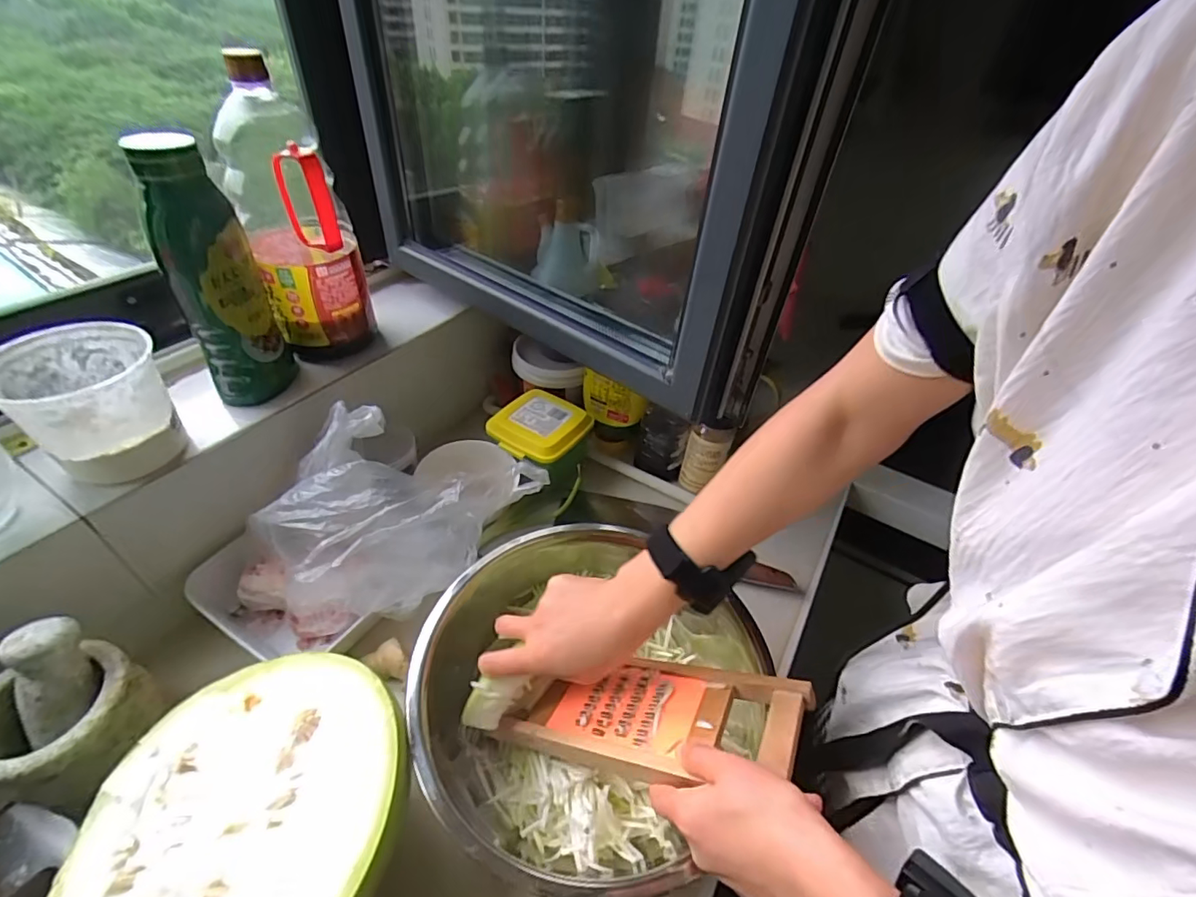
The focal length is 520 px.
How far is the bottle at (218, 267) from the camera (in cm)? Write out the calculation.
Endpoints: (144, 131), (269, 401)
Actual size ≈ 29.0 cm
Size in the image = sqrt((269 - 144)^2 + (401 - 131)^2) = 298 px
Depth = focal length * actual size / size in the image = 520 * 29.0 / 298 = 50.6 cm
